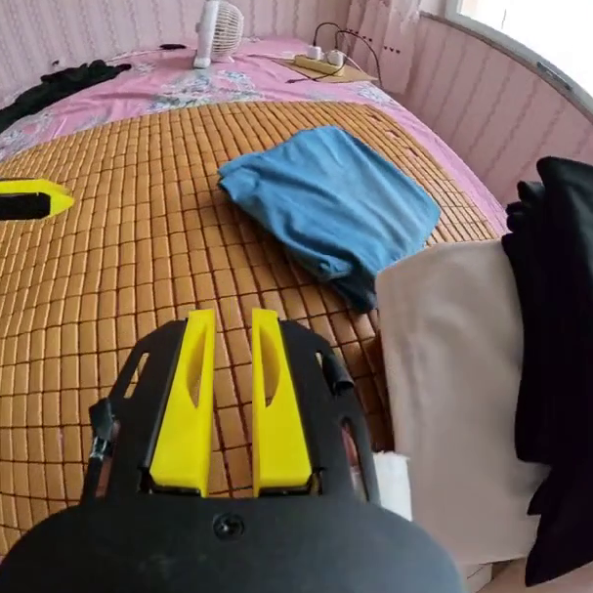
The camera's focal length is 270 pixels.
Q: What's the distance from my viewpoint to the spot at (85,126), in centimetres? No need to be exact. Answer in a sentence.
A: The depth of the spot at (85,126) is 48 cm.
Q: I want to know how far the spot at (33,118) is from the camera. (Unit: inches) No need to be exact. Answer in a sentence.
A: The z-distance from the camera to the spot at (33,118) is 20 in.
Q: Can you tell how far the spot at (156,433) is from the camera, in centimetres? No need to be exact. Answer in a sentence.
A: In this image, the depth of the spot at (156,433) is roughly 6 cm.
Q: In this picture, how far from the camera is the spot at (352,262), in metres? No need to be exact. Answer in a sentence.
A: From the lens, the spot at (352,262) is about 0.32 m away.
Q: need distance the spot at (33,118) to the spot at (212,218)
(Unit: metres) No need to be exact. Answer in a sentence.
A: From the spot at (33,118) to the spot at (212,218) it is 0.90 m.
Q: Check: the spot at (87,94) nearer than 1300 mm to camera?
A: yes
